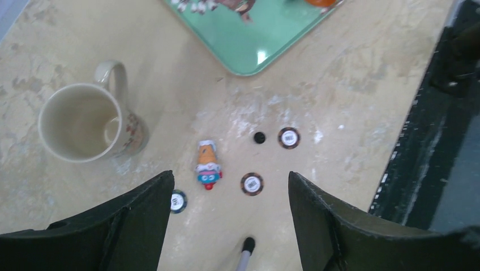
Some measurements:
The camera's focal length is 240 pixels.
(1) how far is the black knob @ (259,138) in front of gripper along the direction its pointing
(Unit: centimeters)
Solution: 20.0
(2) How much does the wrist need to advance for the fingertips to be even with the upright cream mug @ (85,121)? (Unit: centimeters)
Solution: 15.2
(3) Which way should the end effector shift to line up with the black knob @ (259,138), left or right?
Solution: right
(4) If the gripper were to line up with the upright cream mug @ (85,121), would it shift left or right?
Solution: left
